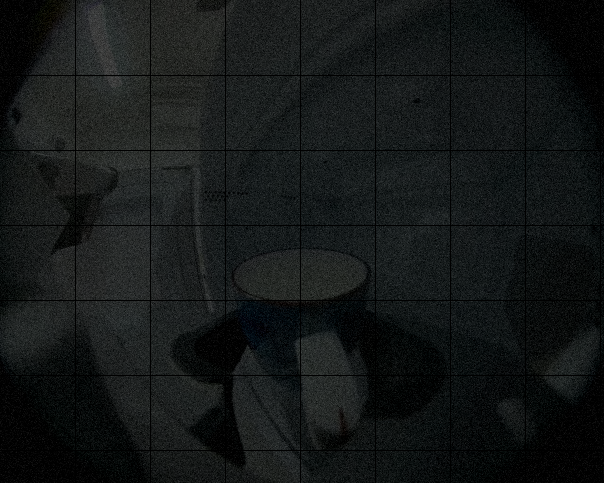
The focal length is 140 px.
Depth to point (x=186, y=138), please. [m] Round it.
2.0 m
